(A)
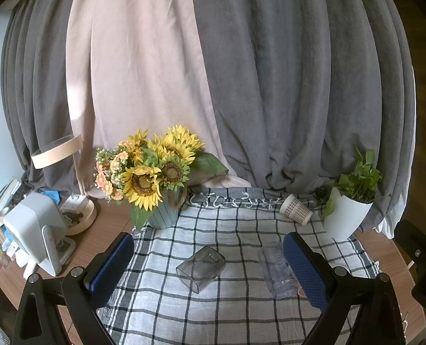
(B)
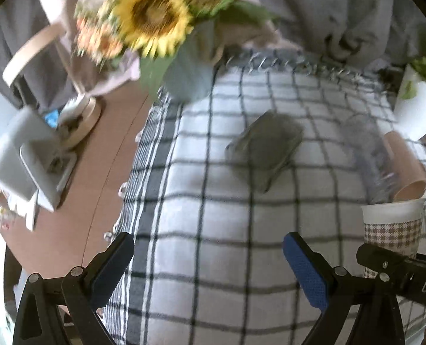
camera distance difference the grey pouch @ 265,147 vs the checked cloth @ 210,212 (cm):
4
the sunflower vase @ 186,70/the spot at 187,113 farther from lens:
spot at 187,113
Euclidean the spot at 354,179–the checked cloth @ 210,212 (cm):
22
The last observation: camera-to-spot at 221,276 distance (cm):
18
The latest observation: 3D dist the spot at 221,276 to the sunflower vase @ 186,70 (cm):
31
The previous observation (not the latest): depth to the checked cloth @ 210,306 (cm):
29
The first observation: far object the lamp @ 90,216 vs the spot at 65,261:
lamp @ 90,216
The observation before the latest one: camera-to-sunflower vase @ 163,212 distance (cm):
47
